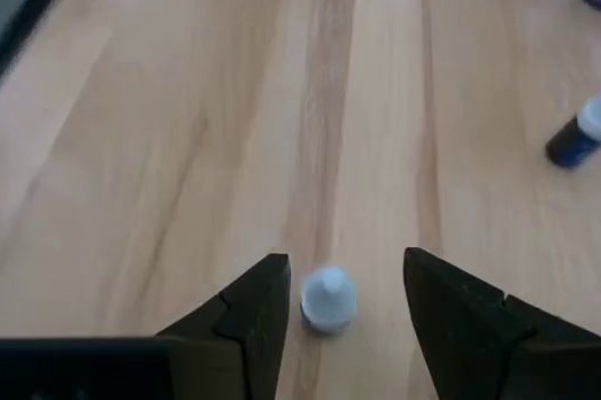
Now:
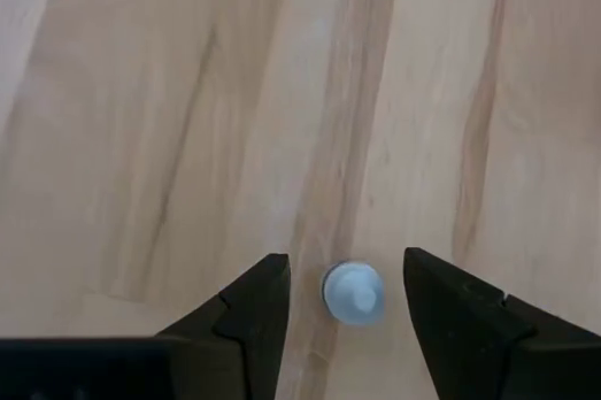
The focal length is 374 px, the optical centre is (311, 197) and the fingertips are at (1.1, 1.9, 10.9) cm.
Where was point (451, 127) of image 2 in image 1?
[404, 172]
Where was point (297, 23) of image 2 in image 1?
[271, 105]
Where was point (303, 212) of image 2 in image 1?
[284, 246]
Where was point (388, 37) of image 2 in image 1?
[345, 109]
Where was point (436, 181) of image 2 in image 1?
[397, 214]
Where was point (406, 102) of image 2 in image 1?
[364, 156]
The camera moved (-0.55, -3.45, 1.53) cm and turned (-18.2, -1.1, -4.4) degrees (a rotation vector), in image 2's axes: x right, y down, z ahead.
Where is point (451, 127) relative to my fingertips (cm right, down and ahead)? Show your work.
Same point in image 1: (404, 172)
Lens distortion: small
Without the rotation = (404, 172) rotated by (18.2, 1.1, 4.4) degrees = (425, 54)
Parallax in y = 54 − 127 = -73 px
Pixels from centre = 54 − 197 = -143 px
Depth = (focal length × move down − pixels from centre × move ahead) / parallax = (374 × (-3.45) − (-143) × 1.53) / (-73) = (-1290.3 − (-218.79)) / (-73) = -1071.51 / (-73) = 14.7 cm
Right of the camera = (x − centre x) × depth / focal length = (451 − 311) × 14.7 / 374 = 5.5 cm
Down from the camera = (y − centre y) × depth / focal length = (127 − 197) × 14.7 / 374 = -2.8 cm
Offset = (right, down, depth) − fingertips = (5.5, -2.8, 14.7) − (1.1, 1.9, 10.9) = (4.4, -4.7, 3.8) cm
If I closed now, would that point be between the fingertips? no
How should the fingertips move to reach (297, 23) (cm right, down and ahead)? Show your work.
Same point in image 1: (271, 105)
Lens distortion: small
Without the rotation = (271, 105) rotated by (18.2, 1.1, 4.4) degrees = (286, -40)
Parallax in y = -40 − 23 = -63 px
Pixels from centre = -40 − 197 = -237 px
Depth = (focal length × move down − pixels from centre × move ahead) / parallax = (374 × (-3.45) − (-237) × 1.53) / (-63) = (-1290.3 − (-362.61)) / (-63) = -927.69 / (-63) = 14.7 cm
Right of the camera = (x − centre x) × depth / focal length = (297 − 311) × 14.7 / 374 = -0.6 cm
Down from the camera = (y − centre y) × depth / focal length = (23 − 197) × 14.7 / 374 = -6.8 cm
Offset = (right, down, depth) − fingertips = (-0.6, -6.8, 14.7) − (1.1, 1.9, 10.9) = (-1.7, -8.7, 3.8) cm
If I closed now, would that point be between the fingertips? no
